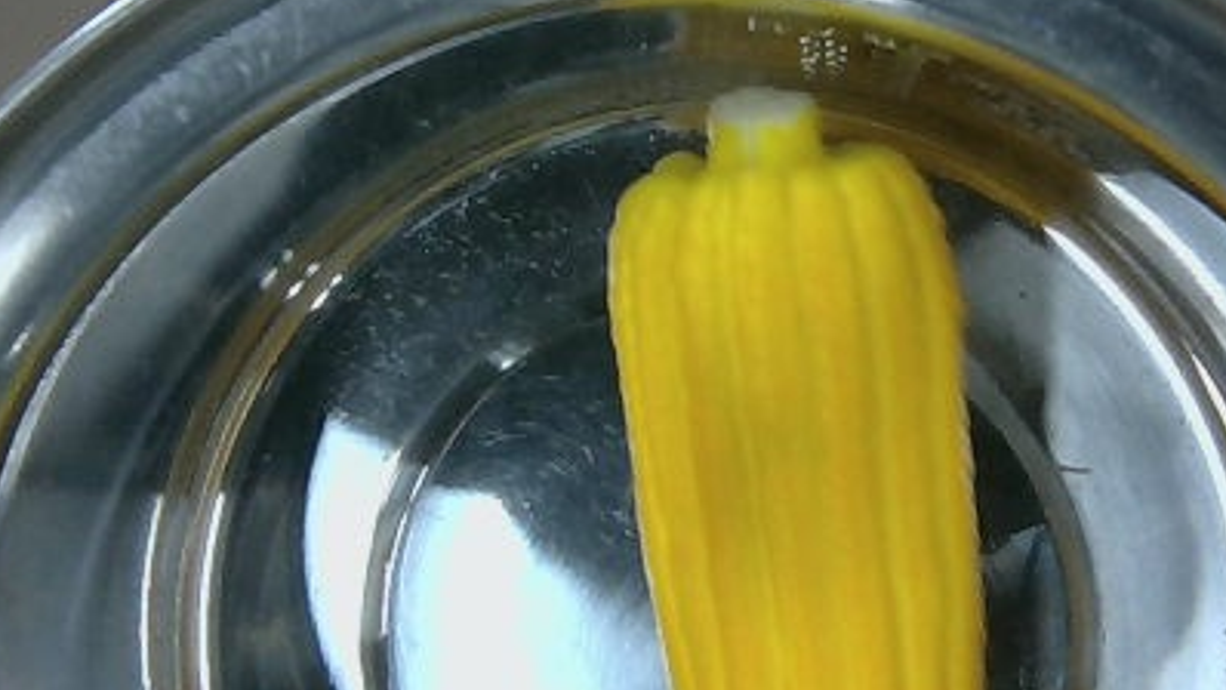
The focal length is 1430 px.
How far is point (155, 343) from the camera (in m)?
0.219
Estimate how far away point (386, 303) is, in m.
0.258
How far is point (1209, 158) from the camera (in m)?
0.187
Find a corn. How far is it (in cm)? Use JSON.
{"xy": [787, 300], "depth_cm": 20.9}
